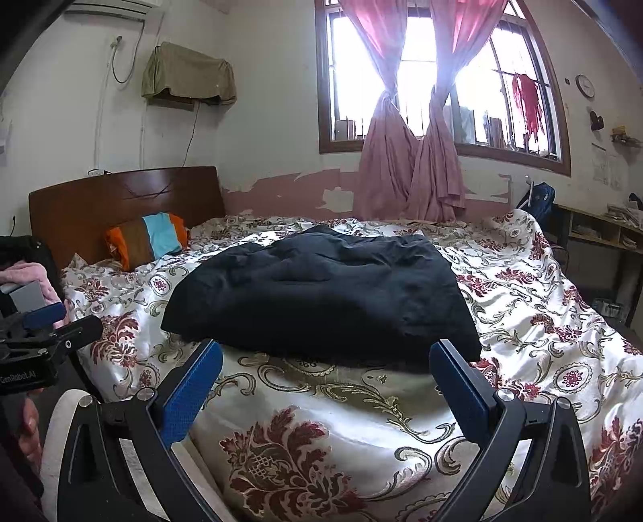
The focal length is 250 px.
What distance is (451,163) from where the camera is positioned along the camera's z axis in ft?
3.874

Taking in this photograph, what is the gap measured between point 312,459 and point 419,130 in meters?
1.598

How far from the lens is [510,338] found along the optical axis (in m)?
0.334

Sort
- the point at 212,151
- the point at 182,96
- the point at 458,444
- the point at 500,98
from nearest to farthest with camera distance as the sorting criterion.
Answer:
1. the point at 458,444
2. the point at 500,98
3. the point at 182,96
4. the point at 212,151

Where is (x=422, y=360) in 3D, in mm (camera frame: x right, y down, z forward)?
(115, 106, 261)

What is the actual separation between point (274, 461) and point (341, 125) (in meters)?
1.700

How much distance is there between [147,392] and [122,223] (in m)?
1.420

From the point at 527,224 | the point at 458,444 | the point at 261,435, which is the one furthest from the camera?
the point at 527,224

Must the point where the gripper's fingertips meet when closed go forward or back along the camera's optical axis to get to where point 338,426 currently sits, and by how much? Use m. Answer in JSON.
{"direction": "forward", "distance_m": 0.087}

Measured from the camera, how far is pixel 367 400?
254 millimetres

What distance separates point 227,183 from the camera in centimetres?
179.1

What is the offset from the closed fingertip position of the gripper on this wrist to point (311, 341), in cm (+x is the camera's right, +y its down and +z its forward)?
(-1.8, 5.1, 17.1)

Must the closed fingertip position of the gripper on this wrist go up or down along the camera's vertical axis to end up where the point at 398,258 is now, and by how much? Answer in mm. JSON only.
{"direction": "up", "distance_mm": 56}

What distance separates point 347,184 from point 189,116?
1315 millimetres

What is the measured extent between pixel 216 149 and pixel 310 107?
33.83 inches

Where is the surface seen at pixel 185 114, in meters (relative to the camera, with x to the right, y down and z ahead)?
(-1.035, -1.158, 1.329)

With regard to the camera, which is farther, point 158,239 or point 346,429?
point 158,239

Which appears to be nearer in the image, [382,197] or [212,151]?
[382,197]

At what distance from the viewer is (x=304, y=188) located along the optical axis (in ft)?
5.277

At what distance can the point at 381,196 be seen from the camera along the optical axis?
1.396 metres

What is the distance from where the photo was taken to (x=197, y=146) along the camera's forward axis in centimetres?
151.6

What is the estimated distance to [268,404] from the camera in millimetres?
243

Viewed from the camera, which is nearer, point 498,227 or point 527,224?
point 527,224

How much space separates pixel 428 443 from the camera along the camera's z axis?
7.39 inches

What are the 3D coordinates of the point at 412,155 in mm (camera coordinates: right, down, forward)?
(518, -680, 1272)

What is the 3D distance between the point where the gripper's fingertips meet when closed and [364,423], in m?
0.161

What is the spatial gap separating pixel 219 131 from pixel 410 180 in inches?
60.67
